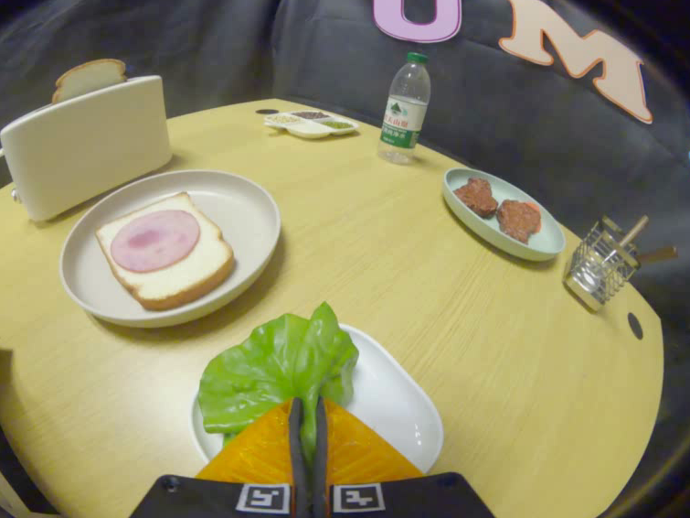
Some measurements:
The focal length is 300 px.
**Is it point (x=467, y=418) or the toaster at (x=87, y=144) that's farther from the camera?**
The toaster at (x=87, y=144)

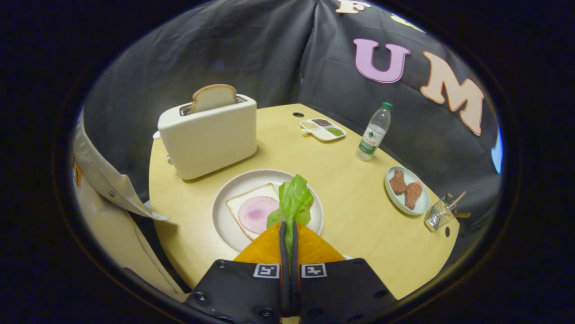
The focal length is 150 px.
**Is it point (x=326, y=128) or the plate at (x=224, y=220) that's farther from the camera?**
Point (x=326, y=128)

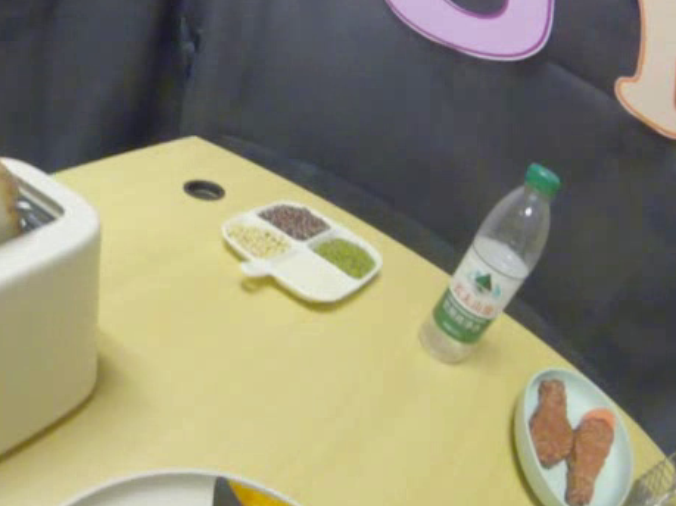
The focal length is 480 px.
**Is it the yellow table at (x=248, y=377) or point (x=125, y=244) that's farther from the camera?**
Point (x=125, y=244)

